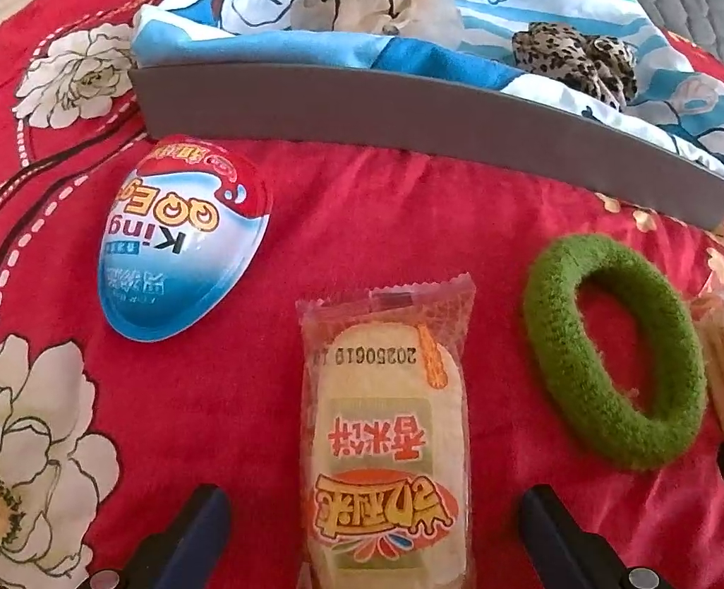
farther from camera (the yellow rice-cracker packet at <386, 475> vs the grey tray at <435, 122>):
The grey tray
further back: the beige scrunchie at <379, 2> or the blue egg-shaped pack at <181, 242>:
The beige scrunchie
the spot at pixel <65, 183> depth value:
5 in
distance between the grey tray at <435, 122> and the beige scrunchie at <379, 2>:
3 in
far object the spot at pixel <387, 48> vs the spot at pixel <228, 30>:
The spot at pixel <228, 30>
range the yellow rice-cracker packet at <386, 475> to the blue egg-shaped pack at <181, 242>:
3 in
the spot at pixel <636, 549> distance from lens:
4 in
